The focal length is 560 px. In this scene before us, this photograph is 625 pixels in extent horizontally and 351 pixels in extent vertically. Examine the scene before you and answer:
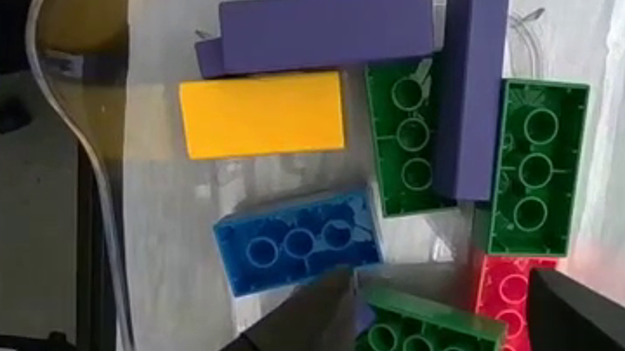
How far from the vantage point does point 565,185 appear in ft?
0.641

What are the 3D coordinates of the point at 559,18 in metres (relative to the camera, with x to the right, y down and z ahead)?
(0.108, -0.069, 0.234)

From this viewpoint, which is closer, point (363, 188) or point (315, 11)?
point (315, 11)

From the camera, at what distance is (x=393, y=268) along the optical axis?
26.0cm

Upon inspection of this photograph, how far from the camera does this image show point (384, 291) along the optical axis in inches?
9.65

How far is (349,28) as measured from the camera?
207 mm

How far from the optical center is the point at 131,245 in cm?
27.7

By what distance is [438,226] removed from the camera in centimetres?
25.4

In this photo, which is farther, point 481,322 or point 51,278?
point 51,278

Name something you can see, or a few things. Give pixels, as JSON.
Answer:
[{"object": "clear tray", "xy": [165, 204]}]

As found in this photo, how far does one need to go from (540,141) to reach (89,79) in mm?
196

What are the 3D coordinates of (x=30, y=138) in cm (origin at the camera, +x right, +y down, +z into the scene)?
(-49.5, -6.5, 107.5)

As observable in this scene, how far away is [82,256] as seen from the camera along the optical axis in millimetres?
281

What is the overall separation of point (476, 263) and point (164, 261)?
14.6 cm

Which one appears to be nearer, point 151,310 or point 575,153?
point 575,153

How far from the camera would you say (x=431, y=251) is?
0.256 metres

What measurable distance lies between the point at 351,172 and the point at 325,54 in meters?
0.065

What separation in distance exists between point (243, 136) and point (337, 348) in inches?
5.86
